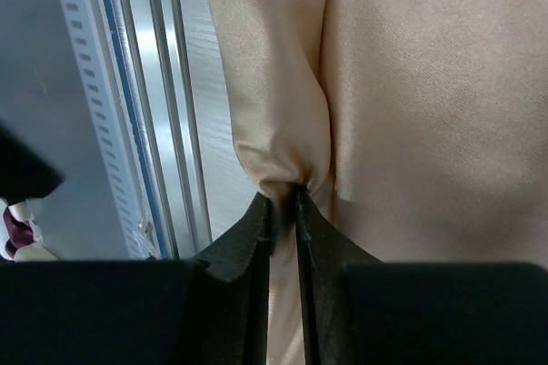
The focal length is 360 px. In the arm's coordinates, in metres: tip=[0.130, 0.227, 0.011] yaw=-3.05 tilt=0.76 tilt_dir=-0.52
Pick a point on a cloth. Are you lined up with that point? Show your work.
Cloth: at (403, 65)
Where the gripper would land, going straight down: (295, 190)
Error right in the image ≈ 0.041 m
Error up in the image ≈ 0.061 m
Image right, in the arm's axes = (cos(yaw), sin(yaw)) = (cos(-3.05), sin(-3.05)) = (-0.996, -0.091)
Image up, in the arm's axes = (-sin(yaw), cos(yaw)) = (0.091, -0.996)
Move = error right · image right + error up · image up = 0.041 · (-0.996, -0.091) + 0.061 · (0.091, -0.996) = (-0.035, -0.064) m
Target = tip + move = (0.130, 0.227) + (-0.035, -0.064) = (0.095, 0.163) m
Length of the move = √((-0.035)² + (-0.064)²) = 0.073 m
Lined up (within 0.02 m)? 0.073 ≥ 0.02, so no
